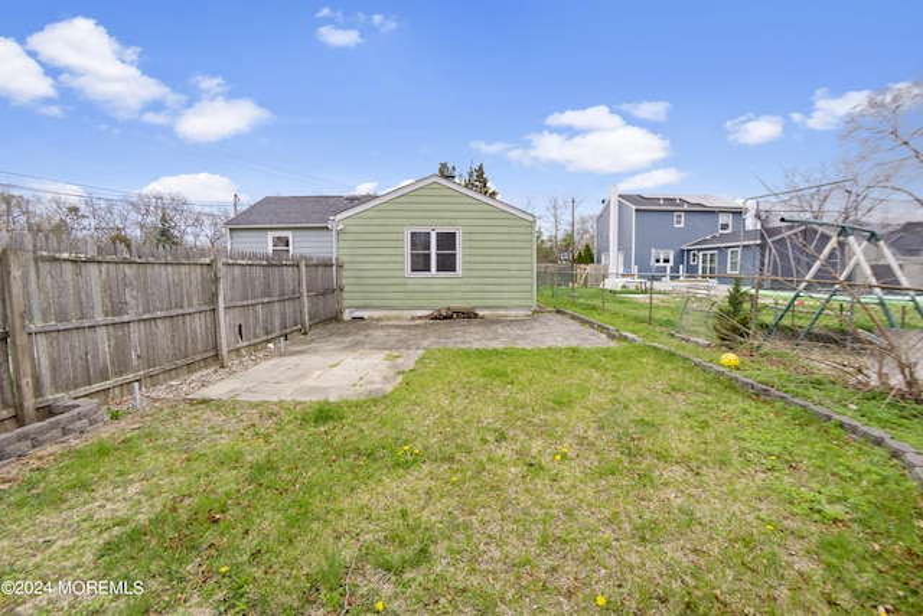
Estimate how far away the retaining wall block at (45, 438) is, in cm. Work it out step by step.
Opposite edges: (32, 442), (61, 433)
Physical span ≈ 24.5 cm
Span in pixels = √((61 − 32)² + (442 − 433)²) = 30 px
Focal length ≈ 410 px
Depth = focal length × physical span ÷ span in pixels = 410 × 24.5 ÷ 30 = 334.8 cm
